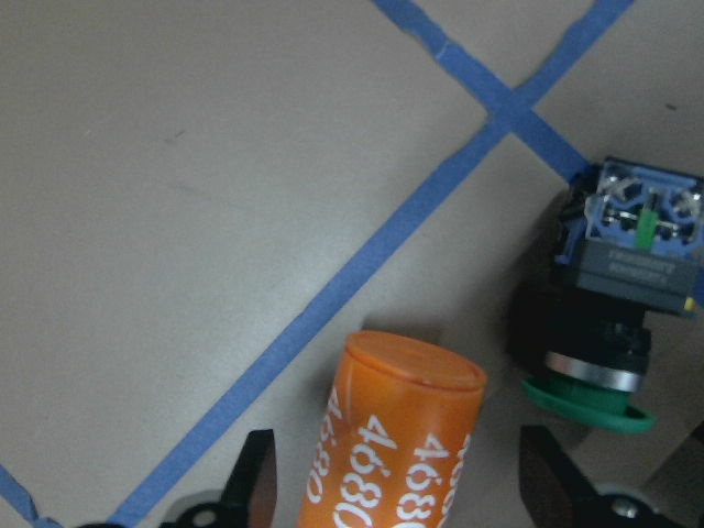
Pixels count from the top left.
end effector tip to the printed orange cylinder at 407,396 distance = 2.9 centimetres
